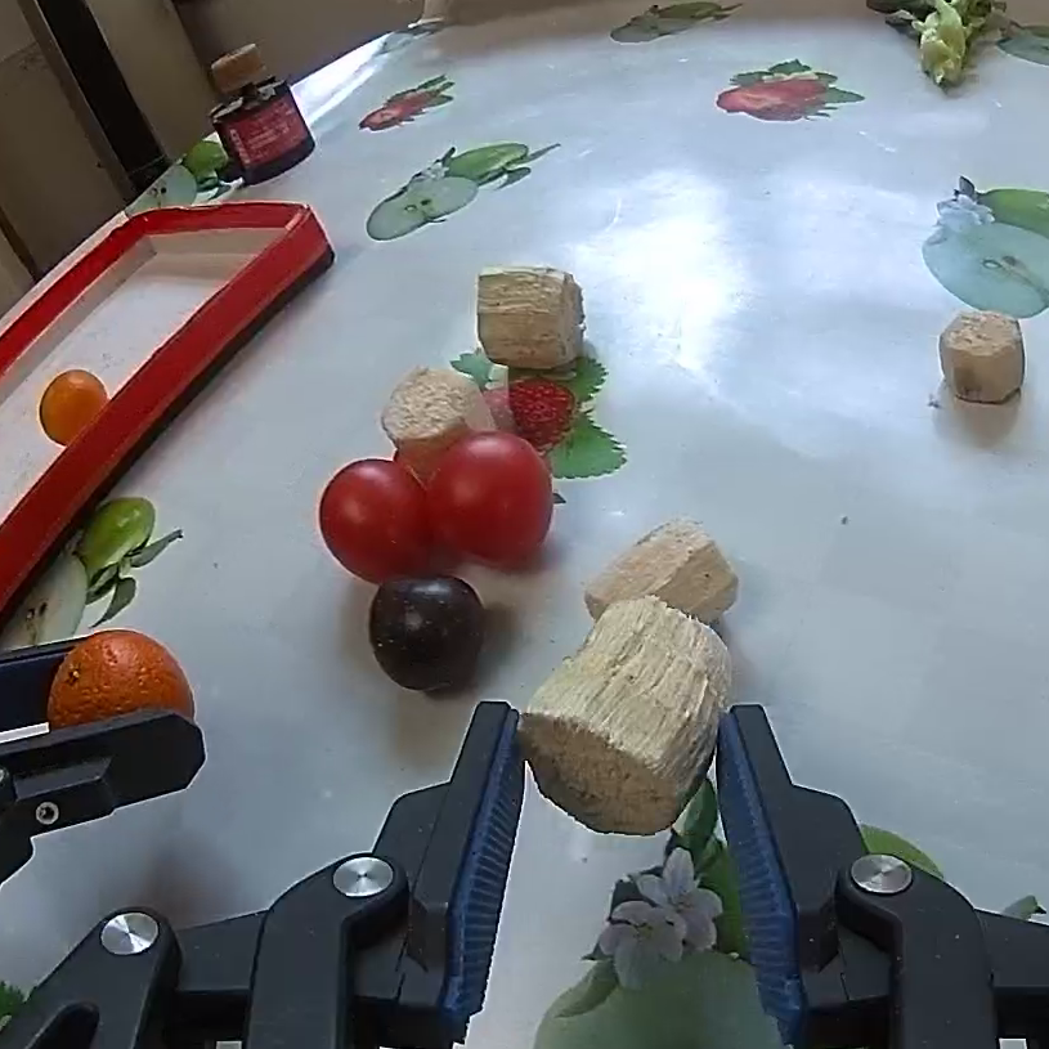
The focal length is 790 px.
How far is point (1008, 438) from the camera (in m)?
0.195
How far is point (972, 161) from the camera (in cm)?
28.7
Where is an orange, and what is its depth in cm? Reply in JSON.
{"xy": [117, 672], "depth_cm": 14.4}
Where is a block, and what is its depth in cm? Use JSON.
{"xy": [618, 730], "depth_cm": 11.2}
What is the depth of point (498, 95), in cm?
44.5
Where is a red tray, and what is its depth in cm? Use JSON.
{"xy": [103, 335], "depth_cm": 37.2}
